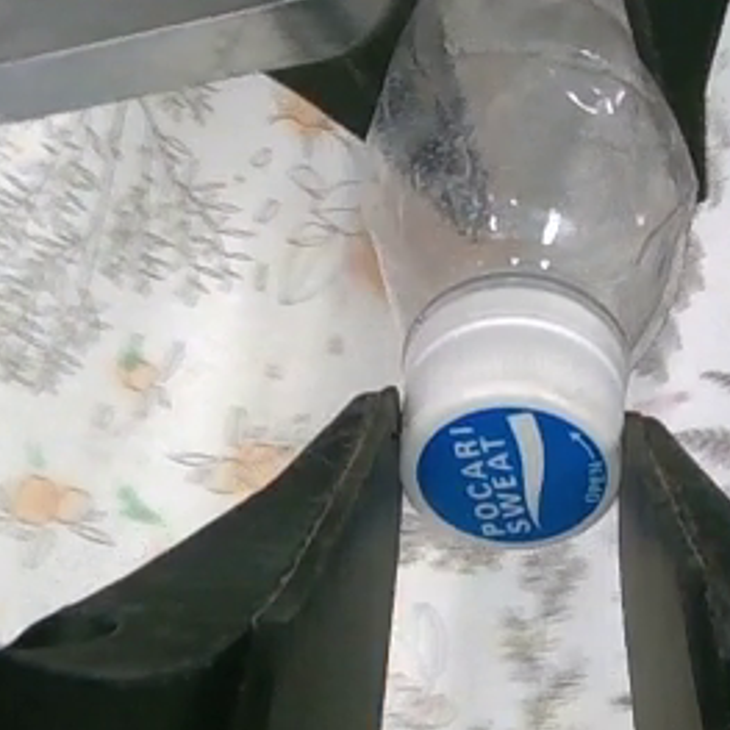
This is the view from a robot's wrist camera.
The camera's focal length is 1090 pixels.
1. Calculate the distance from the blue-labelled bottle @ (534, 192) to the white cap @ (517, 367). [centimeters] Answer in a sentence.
The vector from the blue-labelled bottle @ (534, 192) to the white cap @ (517, 367) has a length of 3.4 cm.
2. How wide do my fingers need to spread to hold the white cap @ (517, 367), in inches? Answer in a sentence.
Side to side, the width of the white cap @ (517, 367) is about 1.1 in.
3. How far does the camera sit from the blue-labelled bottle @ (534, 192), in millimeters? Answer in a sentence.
The estimated depth of the blue-labelled bottle @ (534, 192) from the camera is 161 mm.
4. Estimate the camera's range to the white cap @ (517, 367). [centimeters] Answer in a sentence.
Measured from the camera, the white cap @ (517, 367) is 13.8 cm away.
